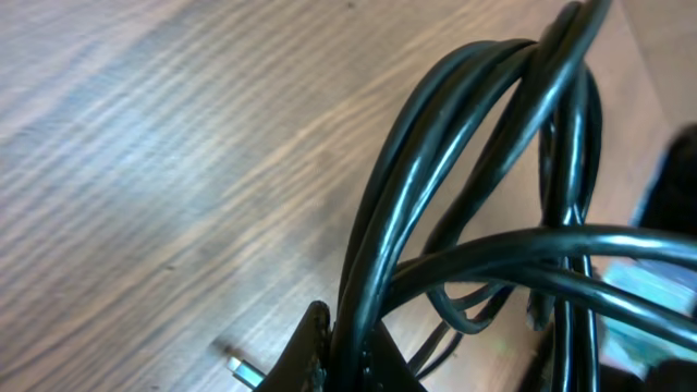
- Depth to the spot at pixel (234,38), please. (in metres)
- 0.257 m
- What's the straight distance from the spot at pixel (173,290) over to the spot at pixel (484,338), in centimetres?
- 30.6 cm
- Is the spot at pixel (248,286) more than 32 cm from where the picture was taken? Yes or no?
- no
